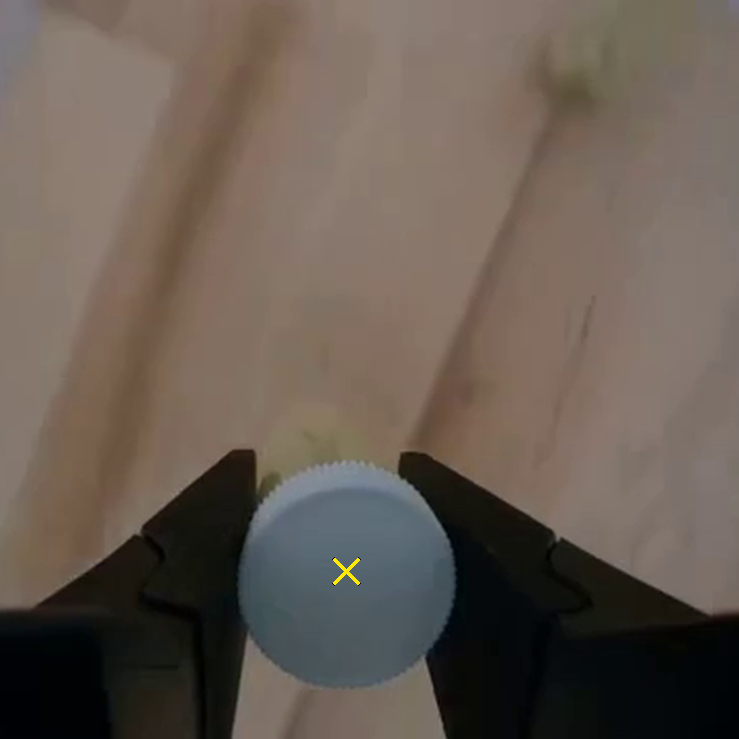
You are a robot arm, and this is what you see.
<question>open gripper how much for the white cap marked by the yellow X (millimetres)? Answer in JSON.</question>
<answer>{"estimate_mm": 25}</answer>
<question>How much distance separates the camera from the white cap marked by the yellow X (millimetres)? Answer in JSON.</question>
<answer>{"estimate_mm": 77}</answer>
